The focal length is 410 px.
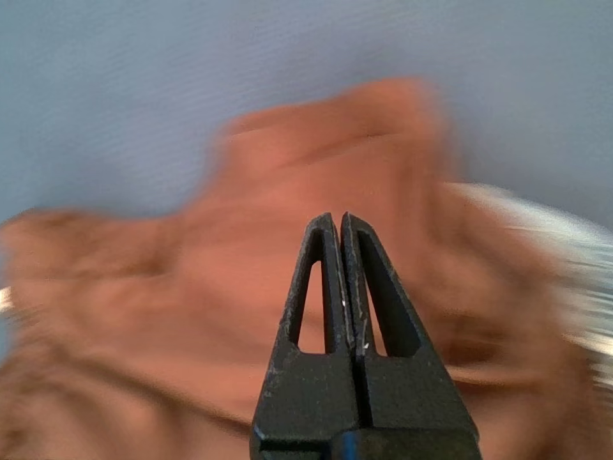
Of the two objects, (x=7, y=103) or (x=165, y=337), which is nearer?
(x=165, y=337)

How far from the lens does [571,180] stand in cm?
29.8

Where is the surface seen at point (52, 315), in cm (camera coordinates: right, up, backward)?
(-18.3, -6.1, -28.9)

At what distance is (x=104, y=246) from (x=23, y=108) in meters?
0.184

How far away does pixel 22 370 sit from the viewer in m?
0.297

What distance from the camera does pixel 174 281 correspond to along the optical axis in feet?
0.866

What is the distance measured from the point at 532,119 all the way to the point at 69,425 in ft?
1.314

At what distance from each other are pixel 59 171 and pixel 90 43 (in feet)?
0.429

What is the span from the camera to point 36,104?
38.1cm

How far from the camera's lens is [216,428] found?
0.868 feet

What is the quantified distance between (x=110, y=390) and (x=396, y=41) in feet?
1.156

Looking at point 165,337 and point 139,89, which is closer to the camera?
point 165,337

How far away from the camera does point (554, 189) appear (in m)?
0.299

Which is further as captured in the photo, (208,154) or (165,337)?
(208,154)

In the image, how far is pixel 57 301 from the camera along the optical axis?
0.291m

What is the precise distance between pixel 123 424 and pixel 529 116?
0.367 metres

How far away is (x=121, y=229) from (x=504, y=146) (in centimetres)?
30.6

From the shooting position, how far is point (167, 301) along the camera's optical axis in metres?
0.263

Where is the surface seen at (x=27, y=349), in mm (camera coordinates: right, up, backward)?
(-214, -91, -305)

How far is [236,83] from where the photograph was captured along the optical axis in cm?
37.1

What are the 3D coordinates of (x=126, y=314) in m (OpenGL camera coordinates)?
(-0.120, -0.057, -0.270)
